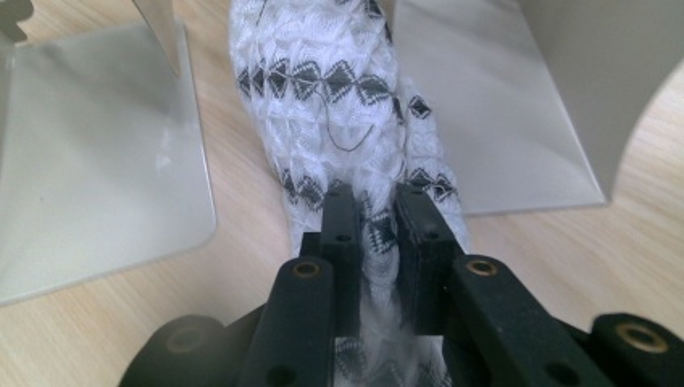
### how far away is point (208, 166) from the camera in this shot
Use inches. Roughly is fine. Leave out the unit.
6

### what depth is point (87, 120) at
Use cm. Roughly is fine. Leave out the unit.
16

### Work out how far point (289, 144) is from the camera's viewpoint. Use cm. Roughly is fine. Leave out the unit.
12

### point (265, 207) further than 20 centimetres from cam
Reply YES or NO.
NO

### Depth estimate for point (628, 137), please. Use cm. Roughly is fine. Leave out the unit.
14

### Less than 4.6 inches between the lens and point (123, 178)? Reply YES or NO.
NO

